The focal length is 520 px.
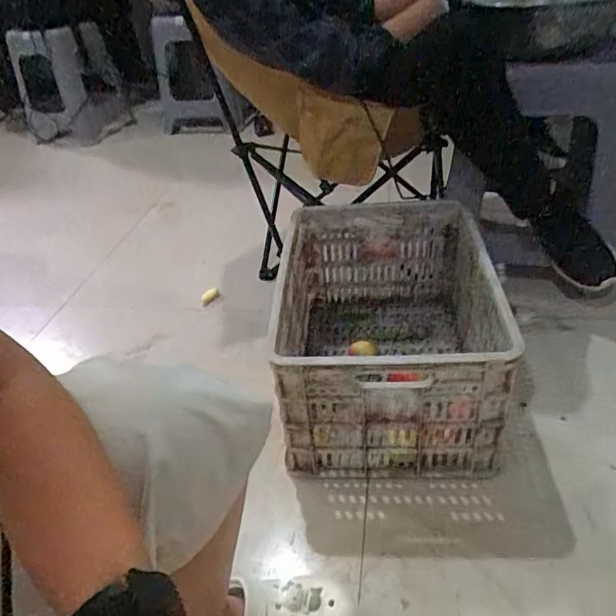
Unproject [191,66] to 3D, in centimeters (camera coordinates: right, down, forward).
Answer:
(-43.8, -91.3, 196.1)

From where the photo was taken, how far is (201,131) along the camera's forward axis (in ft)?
6.47

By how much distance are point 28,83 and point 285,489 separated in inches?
84.29

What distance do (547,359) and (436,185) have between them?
501 millimetres

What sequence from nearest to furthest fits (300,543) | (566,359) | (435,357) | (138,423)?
(138,423)
(435,357)
(300,543)
(566,359)

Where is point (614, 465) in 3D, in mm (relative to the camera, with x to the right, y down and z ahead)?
(477, 246, 810)

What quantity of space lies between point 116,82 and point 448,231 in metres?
1.72

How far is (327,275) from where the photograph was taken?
1149 millimetres

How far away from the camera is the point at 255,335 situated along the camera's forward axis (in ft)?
3.71

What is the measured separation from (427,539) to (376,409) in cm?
20.0

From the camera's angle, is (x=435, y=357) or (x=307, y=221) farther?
(x=307, y=221)

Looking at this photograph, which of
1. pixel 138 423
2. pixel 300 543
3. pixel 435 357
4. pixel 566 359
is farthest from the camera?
pixel 566 359

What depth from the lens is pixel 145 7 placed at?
2052 mm

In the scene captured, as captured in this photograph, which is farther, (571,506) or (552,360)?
(552,360)

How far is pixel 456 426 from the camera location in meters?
0.76

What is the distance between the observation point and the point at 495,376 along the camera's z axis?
26.99 inches

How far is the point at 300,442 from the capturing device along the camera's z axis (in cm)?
80.1

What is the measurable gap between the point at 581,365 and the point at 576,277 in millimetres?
192

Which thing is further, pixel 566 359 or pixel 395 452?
pixel 566 359

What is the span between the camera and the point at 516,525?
2.437 feet

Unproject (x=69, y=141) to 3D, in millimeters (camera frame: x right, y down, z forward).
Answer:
(-998, -696, 2175)

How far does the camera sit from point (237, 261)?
54.91 inches

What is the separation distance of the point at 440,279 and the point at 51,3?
1.87 meters
